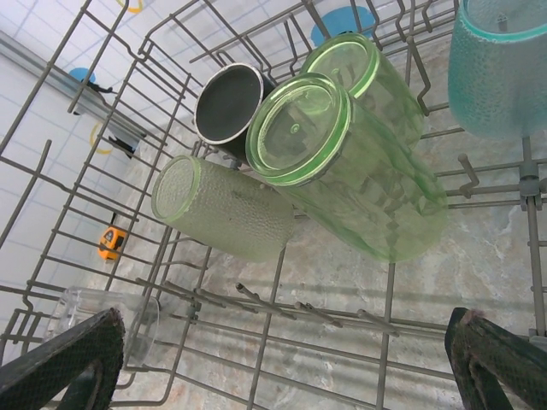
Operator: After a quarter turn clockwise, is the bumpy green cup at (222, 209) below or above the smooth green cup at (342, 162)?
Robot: Above
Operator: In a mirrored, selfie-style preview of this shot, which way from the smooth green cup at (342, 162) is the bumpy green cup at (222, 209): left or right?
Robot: Right
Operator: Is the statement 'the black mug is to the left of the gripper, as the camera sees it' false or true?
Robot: True
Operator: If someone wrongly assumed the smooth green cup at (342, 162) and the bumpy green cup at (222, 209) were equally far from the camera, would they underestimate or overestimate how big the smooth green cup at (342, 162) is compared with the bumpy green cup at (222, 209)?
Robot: Overestimate
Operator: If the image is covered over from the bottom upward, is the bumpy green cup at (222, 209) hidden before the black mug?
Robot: Yes
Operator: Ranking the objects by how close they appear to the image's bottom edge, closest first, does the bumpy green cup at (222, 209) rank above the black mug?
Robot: Yes
